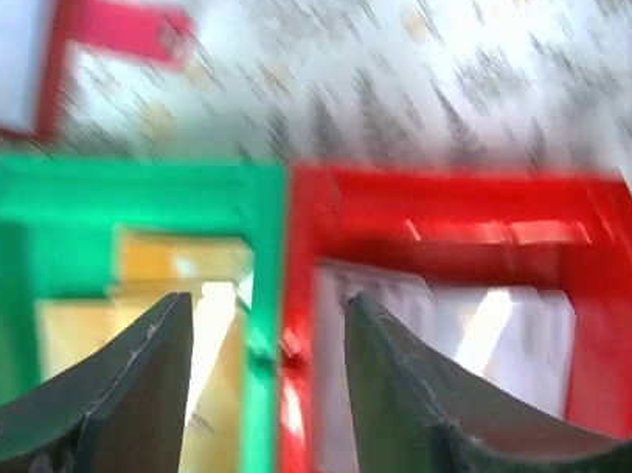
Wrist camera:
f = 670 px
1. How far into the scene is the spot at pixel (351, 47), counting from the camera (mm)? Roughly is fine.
About 266 mm
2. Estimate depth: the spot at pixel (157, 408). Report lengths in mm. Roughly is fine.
About 100 mm
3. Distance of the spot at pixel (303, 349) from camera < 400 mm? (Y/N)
Y
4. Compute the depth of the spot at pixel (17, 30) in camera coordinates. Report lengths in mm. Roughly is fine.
About 252 mm
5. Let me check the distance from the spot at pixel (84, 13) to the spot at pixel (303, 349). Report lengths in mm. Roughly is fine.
About 161 mm
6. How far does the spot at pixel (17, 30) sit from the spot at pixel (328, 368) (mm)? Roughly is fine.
About 182 mm
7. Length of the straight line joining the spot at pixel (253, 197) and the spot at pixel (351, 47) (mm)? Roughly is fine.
About 79 mm
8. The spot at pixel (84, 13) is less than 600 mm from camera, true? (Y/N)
Y
